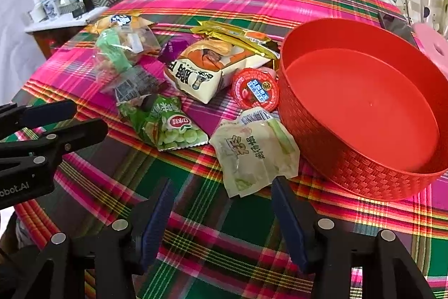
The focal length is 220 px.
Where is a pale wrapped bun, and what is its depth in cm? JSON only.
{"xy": [254, 154], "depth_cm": 16.5}
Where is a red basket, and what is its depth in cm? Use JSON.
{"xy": [376, 167], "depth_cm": 11.5}
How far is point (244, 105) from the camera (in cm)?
21.5
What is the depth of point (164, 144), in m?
0.187
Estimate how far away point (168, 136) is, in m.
0.186
